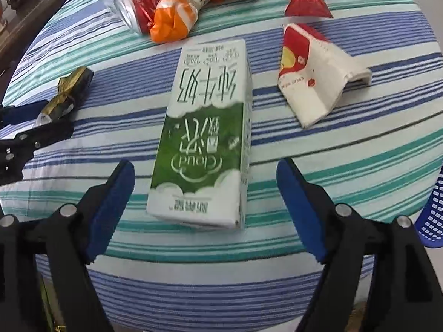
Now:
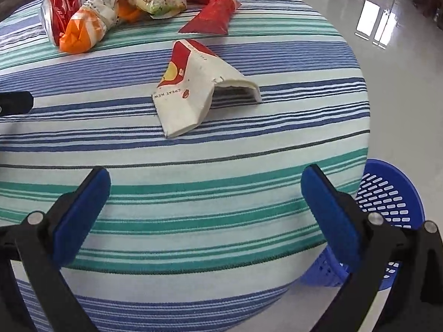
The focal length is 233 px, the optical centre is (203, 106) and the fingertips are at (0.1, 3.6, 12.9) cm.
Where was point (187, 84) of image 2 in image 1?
[312, 74]
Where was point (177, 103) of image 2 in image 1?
[304, 93]
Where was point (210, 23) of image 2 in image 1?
[312, 5]
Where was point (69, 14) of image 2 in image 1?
[148, 0]
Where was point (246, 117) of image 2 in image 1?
[362, 101]
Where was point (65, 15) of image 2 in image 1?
[144, 1]
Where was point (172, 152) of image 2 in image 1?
[310, 141]
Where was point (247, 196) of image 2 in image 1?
[373, 175]
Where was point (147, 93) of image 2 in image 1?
[271, 83]
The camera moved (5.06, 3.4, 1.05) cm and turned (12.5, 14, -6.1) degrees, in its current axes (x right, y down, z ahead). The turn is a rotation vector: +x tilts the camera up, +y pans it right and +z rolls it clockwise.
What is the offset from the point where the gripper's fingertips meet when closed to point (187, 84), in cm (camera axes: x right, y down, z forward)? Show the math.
Match in image 1: (312, 74)
Lens distortion: too large to triangulate
Depth: about 15.8 cm
Right of the camera = (x - centre x) * depth / focal length = (187 - 203) * 15.8 / 233 = -1.1 cm
Down from the camera = (y - centre y) * depth / focal length = (84 - 106) * 15.8 / 233 = -1.5 cm
From the fingertips = (right, down, depth) - fingertips = (-1.1, -1.5, 15.8) - (0.1, 3.6, 12.9) = (-1.2, -5.1, 2.9) cm
If I closed now, would that point be between the fingertips? no
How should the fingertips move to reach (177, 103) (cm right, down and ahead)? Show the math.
Match in image 1: (304, 93)
Lens distortion: too large to triangulate
Depth: about 15.7 cm
Right of the camera = (x - centre x) * depth / focal length = (177 - 203) * 15.7 / 233 = -1.8 cm
Down from the camera = (y - centre y) * depth / focal length = (103 - 106) * 15.7 / 233 = -0.2 cm
From the fingertips = (right, down, depth) - fingertips = (-1.8, -0.2, 15.7) - (0.1, 3.6, 12.9) = (-1.9, -3.8, 2.8) cm
If I closed now, would that point be between the fingertips? no
